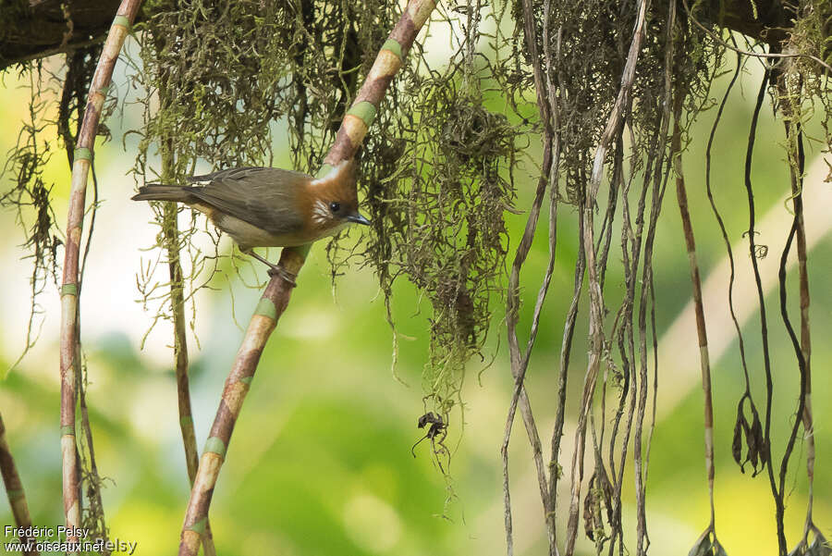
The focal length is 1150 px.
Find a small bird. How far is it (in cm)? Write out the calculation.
Location: (268, 203)
Edge pixels: (133, 198), (368, 220)
Span in the image = sqrt((368 - 133)^2 + (220 - 198)^2) = 236 px
Real span: about 12.5 cm
Depth = focal length * real span / span in the image = 1150 * 12.5 / 236 = 60.9 cm
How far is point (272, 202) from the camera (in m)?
0.607
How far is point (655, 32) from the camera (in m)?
0.610
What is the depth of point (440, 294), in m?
0.626
